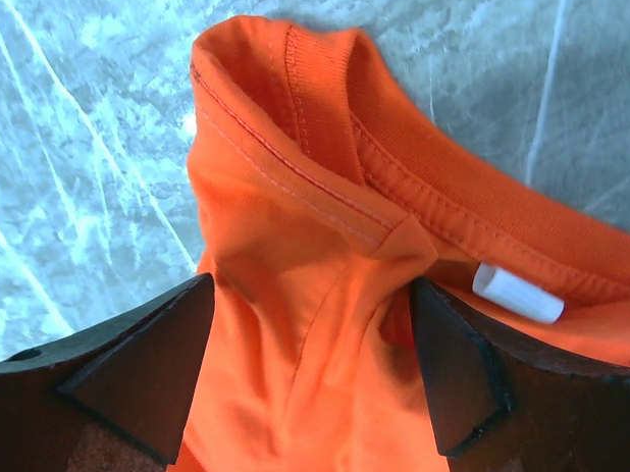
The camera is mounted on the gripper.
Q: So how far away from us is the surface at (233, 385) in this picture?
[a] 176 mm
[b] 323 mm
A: [a] 176 mm
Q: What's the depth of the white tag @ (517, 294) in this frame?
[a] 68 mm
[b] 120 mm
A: [b] 120 mm
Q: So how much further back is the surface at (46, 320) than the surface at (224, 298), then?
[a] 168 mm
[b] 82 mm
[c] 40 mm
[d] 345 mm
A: [b] 82 mm
